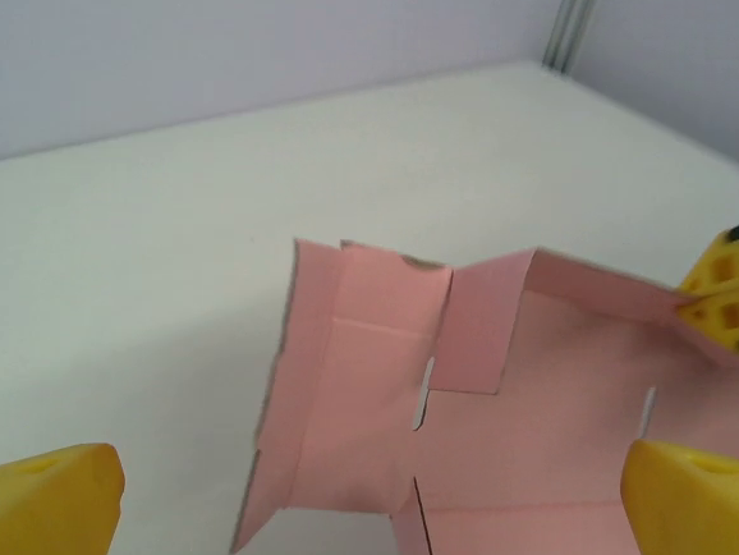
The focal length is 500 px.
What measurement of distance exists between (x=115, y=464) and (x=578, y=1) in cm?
86.6

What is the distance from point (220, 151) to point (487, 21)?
44.4 cm

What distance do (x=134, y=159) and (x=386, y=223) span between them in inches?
10.17

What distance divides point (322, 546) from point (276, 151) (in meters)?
0.387

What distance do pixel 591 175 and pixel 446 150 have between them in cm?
15.6

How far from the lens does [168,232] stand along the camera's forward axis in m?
0.413

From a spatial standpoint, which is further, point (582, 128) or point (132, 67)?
point (582, 128)

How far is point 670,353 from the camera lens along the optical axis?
0.763 ft

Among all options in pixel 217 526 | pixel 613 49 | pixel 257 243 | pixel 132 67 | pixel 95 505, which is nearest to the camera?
pixel 95 505

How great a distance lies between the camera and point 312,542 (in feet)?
0.825

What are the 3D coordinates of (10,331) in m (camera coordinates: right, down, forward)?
(-0.241, 0.036, 0.326)

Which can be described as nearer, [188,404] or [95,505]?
[95,505]

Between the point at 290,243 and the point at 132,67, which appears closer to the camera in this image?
the point at 290,243

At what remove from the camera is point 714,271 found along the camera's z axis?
0.178 m

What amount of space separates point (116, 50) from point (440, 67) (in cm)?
42.4

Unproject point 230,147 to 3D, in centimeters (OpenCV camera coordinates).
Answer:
(-14.4, -13.5, 51.8)

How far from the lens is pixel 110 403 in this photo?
0.296 metres

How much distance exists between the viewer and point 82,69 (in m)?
0.483

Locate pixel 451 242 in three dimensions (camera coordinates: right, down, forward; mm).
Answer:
(71, -30, 438)

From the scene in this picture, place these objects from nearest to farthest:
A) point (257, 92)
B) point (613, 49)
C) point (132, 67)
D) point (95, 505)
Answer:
point (95, 505)
point (132, 67)
point (257, 92)
point (613, 49)

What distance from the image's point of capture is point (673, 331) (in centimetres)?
22.6

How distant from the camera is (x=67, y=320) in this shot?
33.8 cm

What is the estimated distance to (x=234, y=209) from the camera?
1.460 feet
